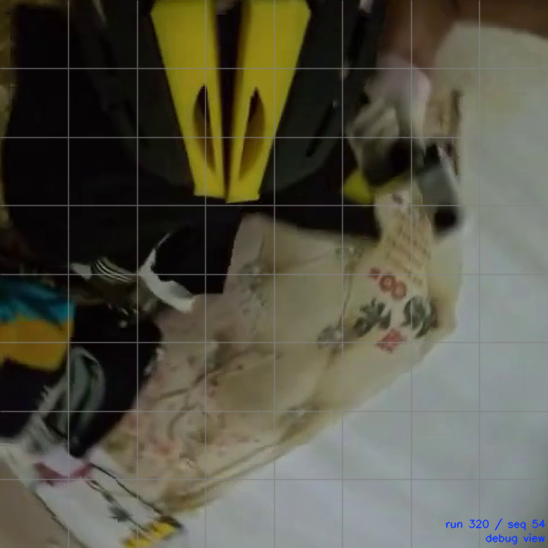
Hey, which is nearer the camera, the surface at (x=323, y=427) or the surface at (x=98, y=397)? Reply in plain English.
Of the surface at (x=98, y=397) and the surface at (x=323, y=427), the one nearer the lens is the surface at (x=98, y=397).
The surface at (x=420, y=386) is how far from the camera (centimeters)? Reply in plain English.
In this image, the depth of the surface at (x=420, y=386) is roughly 108.0 centimeters.
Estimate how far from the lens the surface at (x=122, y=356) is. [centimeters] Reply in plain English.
From the viewpoint of this photo, the surface at (x=122, y=356) is 58.1 centimeters away.
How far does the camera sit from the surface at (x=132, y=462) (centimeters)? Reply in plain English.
The camera sees the surface at (x=132, y=462) at a depth of 91.6 centimeters.
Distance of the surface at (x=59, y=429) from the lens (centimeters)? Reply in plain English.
The surface at (x=59, y=429) lies at roughly 47.0 centimeters from the camera.
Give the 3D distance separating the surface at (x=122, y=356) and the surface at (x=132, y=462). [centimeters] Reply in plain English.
Between the surface at (x=122, y=356) and the surface at (x=132, y=462), the distance is 59.9 centimeters.
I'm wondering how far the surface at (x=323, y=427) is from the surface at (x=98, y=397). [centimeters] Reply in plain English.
Going straight from the surface at (x=98, y=397) to the surface at (x=323, y=427) covers 74.9 centimeters.
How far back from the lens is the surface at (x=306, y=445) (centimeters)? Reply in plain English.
The photo places the surface at (x=306, y=445) at a depth of 102.7 centimeters.
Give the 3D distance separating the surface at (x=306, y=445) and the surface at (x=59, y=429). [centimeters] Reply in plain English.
The direct distance between the surface at (x=306, y=445) and the surface at (x=59, y=429) works out to 78.9 centimeters.
